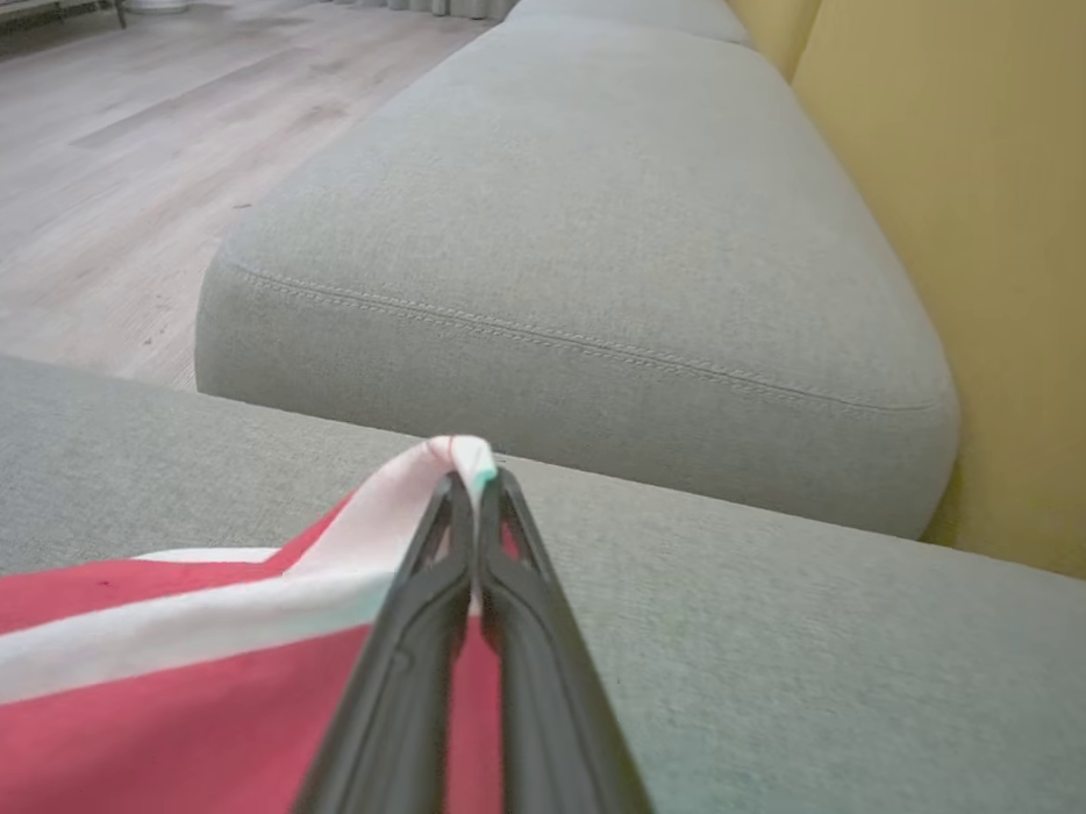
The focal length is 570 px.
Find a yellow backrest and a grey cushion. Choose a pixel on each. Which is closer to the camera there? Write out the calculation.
Yellow backrest: at (1004, 91), depth ≈ 44.1 cm
Grey cushion: at (569, 269), depth ≈ 39.1 cm
Compare the depths: 39.1 < 44.1
Closer: grey cushion
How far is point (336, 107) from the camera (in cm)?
172.2
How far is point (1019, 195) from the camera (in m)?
0.40
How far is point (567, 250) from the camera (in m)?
0.40
